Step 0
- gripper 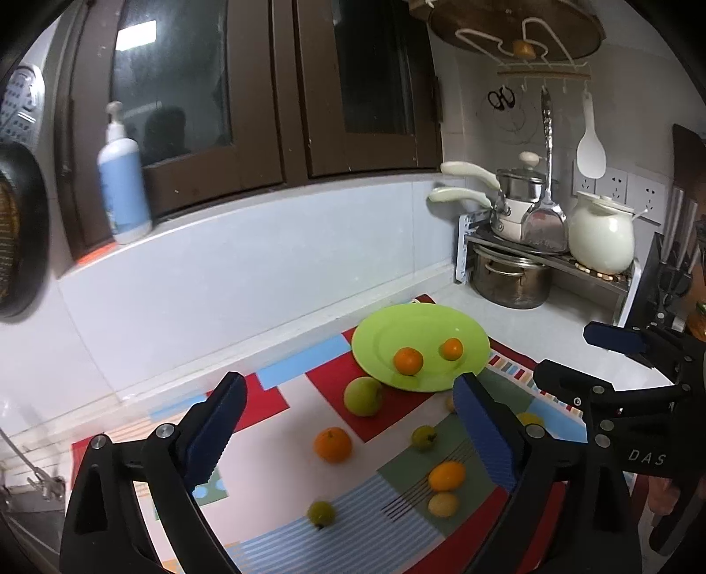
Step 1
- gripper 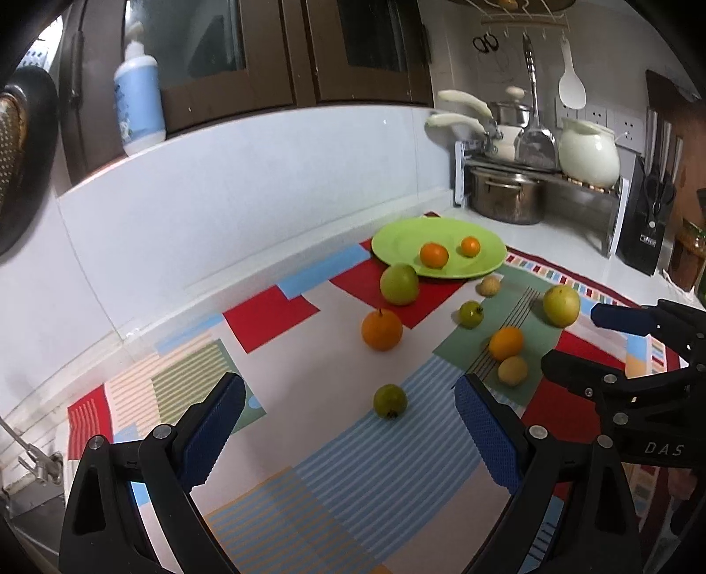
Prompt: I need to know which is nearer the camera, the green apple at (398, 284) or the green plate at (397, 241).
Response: The green apple

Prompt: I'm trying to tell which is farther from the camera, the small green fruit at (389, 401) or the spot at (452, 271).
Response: The spot at (452, 271)

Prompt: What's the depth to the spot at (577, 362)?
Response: About 98 mm

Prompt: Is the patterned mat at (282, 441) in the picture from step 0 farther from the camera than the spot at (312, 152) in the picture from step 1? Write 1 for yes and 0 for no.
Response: 0

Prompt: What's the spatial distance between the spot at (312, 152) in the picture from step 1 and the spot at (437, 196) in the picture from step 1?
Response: About 330 mm

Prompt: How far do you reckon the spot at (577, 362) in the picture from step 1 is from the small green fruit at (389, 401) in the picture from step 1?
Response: About 136 mm

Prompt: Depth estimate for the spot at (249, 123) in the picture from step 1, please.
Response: About 273 mm

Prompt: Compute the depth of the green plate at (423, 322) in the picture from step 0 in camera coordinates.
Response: About 472 mm

